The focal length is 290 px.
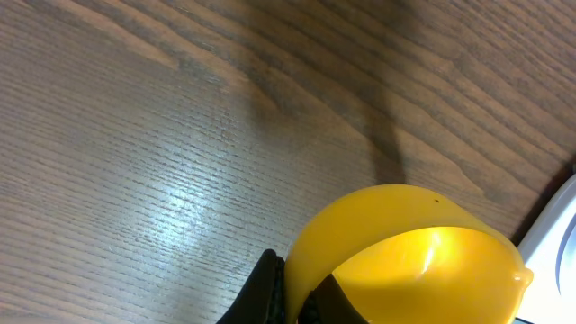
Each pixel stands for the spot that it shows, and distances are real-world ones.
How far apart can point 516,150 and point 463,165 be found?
4.0 cm

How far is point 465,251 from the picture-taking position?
10.4cm

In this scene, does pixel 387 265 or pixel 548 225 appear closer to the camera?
pixel 387 265

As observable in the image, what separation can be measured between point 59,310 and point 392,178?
0.236m

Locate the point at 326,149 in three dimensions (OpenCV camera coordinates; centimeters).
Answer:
(2.3, -0.8, 18.4)

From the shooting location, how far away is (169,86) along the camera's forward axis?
0.163m

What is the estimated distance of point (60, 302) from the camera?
188 mm

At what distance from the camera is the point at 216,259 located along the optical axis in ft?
0.637

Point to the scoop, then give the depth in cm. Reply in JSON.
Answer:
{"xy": [405, 252], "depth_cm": 10.5}

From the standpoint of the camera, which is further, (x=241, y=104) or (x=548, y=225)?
(x=548, y=225)

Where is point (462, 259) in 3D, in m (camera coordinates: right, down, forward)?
(0.063, 0.035, 0.106)

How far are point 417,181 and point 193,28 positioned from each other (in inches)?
6.61

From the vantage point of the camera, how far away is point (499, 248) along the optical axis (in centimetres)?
10.2

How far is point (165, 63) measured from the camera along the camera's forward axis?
0.160m

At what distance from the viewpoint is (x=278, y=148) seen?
180mm

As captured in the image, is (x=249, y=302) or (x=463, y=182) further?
(x=463, y=182)

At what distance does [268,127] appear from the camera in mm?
176

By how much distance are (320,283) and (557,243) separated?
0.219 m
